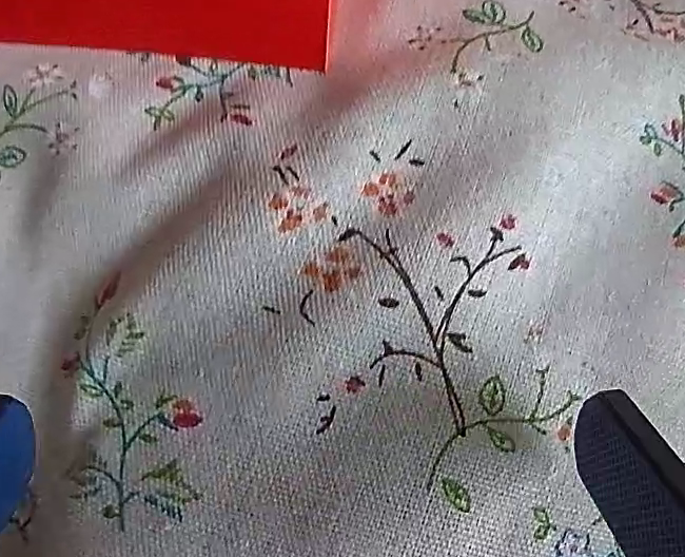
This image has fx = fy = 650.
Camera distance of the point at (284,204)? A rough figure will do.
Depth: 0.13 m.
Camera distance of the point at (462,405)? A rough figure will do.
Depth: 0.12 m.
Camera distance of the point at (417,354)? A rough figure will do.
Depth: 0.13 m.
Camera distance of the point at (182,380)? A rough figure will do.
Depth: 0.12 m.
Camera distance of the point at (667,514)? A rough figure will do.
Depth: 0.08 m.
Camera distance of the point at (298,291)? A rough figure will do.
Depth: 0.13 m.
